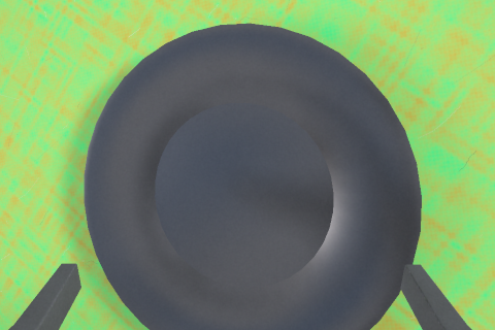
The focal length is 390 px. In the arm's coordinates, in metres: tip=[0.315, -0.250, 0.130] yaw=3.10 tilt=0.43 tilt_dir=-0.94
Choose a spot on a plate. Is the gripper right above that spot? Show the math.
Plate: pixel (252, 197)
Where the gripper would land: (283, 217)
Error right in the image ≈ -0.016 m
Error up in the image ≈ 0.008 m
Image right, in the arm's axes = (cos(yaw), sin(yaw)) = (cos(3.10), sin(3.10)) = (-0.999, 0.042)
Image up, in the arm's axes = (-sin(yaw), cos(yaw)) = (-0.042, -0.999)
Move = error right × image right + error up × image up = -0.016 × (-0.999, 0.042) + 0.008 × (-0.042, -0.999) = (0.016, -0.009) m
Target = tip + move = (0.315, -0.250) + (0.016, -0.009) = (0.331, -0.259) m
Distance to move = √(0.016² + (-0.009)²) = 0.018 m
Lined up (within 0.02 m)? 0.018 < 0.02, so yes
